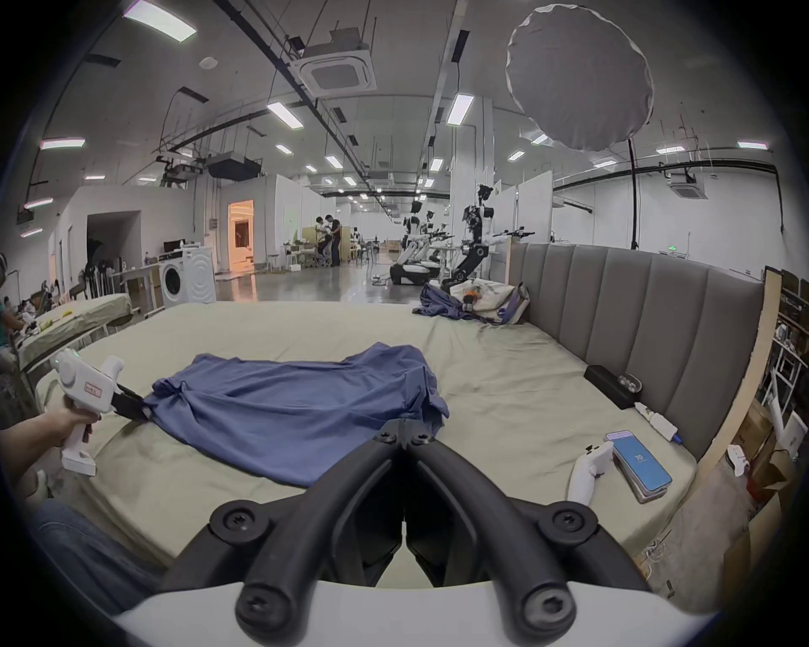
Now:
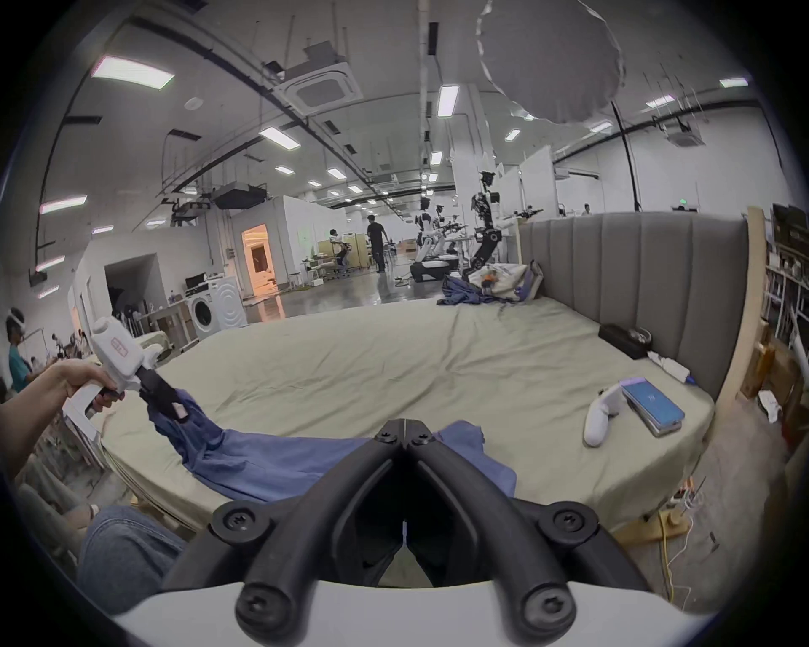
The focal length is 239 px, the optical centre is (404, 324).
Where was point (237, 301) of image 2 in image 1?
[209, 274]
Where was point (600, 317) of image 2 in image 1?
[586, 356]
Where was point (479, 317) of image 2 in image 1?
[456, 334]
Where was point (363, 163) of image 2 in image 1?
[362, 156]
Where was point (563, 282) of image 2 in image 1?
[551, 311]
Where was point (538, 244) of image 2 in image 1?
[530, 267]
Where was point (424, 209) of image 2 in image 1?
[414, 212]
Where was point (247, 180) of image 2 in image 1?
[244, 153]
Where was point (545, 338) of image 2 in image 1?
[528, 370]
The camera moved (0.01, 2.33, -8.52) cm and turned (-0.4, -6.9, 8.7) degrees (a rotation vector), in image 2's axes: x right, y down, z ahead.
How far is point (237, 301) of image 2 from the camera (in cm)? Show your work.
Same point in image 1: (209, 274)
Lens distortion: too large to triangulate
Depth ≈ 286.3 cm
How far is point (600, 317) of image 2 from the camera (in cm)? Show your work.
Same point in image 1: (586, 356)
Lens distortion: too large to triangulate
Depth ≈ 60.3 cm
